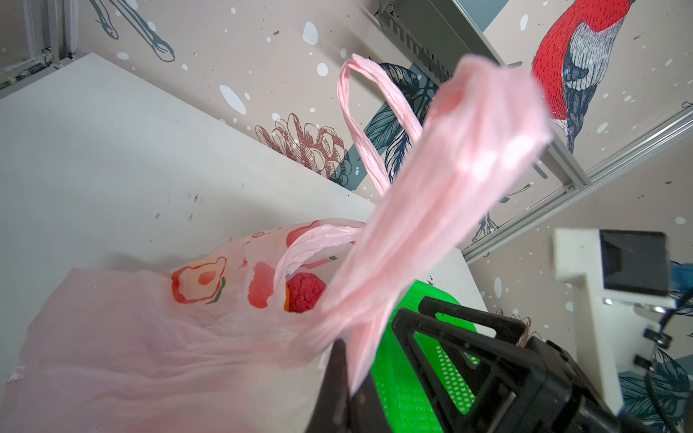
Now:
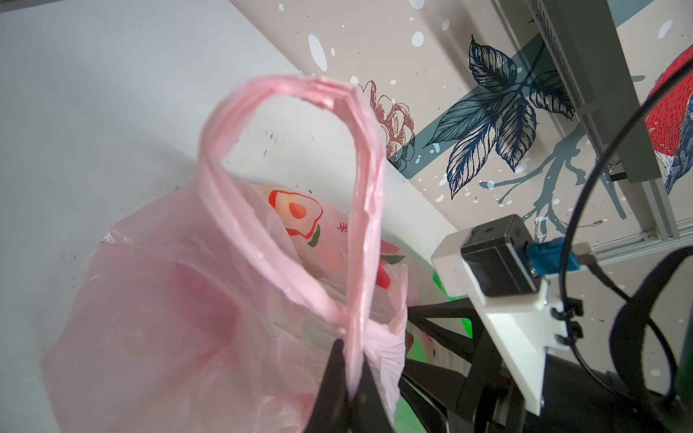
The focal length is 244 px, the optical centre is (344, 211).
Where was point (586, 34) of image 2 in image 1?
[445, 53]
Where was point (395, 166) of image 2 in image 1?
[337, 182]
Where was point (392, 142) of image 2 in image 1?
[329, 162]
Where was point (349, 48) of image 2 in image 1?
[262, 89]
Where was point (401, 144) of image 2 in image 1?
[337, 161]
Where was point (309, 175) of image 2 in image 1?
[243, 223]
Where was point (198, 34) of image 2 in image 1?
[99, 119]
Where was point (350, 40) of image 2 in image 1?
[260, 82]
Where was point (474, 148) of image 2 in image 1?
[403, 149]
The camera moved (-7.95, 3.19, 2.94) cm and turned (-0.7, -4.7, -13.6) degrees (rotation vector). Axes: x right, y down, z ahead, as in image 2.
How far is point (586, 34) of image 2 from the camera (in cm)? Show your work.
Same point in image 1: (445, 53)
Lens distortion: small, but non-square pixels can throw off triangulation
Depth by eye: about 29.6 cm
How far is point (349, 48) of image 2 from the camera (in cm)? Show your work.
Same point in image 1: (262, 89)
Lens distortion: small, but non-square pixels can throw off triangulation
Depth by eye: about 49.1 cm
